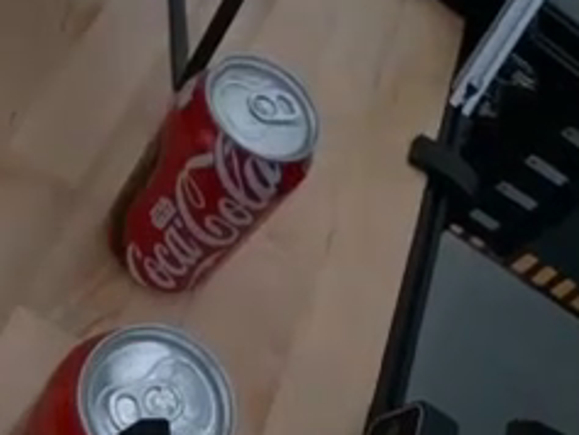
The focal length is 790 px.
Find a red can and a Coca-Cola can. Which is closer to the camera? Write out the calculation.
Red can: at (240, 130), depth ≈ 32.2 cm
Coca-Cola can: at (135, 375), depth ≈ 25.7 cm
Comparison: 25.7 < 32.2
Closer to the camera: Coca-Cola can
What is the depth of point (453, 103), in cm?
61.0
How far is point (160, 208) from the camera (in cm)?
36.0
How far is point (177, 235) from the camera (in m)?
0.366
